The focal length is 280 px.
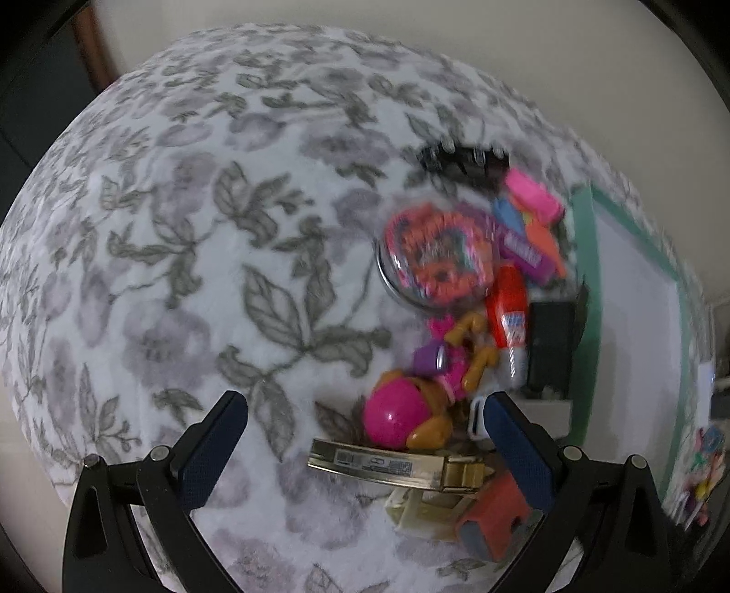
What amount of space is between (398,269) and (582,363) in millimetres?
151

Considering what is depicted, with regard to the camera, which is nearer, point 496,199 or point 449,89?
point 496,199

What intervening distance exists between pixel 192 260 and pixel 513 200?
22.4cm

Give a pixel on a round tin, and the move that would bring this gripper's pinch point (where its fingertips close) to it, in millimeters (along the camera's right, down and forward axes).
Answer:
(437,255), offset (41, -66, 15)

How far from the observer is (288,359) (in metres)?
0.145

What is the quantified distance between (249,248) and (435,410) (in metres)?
0.138

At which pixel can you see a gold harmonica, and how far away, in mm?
(378, 462), 107 mm

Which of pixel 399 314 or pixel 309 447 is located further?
pixel 399 314

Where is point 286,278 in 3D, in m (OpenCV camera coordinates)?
(-0.044, -0.020, 0.157)

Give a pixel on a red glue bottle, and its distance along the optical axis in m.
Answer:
(507,310), 0.149 m

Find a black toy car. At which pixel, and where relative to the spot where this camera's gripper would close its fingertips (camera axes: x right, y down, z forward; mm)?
[461,157], offset (69, -143, 35)

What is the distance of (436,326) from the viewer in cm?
14.5

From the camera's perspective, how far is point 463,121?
217 mm

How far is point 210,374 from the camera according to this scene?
0.137 metres

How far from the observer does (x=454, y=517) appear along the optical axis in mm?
107

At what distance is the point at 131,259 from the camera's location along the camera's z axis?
0.147 meters

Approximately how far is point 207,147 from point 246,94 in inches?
3.50

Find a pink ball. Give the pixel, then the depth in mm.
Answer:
(394, 419), 112 mm

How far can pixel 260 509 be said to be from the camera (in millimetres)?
121

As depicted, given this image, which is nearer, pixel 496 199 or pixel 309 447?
pixel 309 447

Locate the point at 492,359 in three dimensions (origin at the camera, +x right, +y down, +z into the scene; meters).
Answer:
(0.068, 0.024, 0.134)

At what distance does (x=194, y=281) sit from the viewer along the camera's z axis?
0.489ft
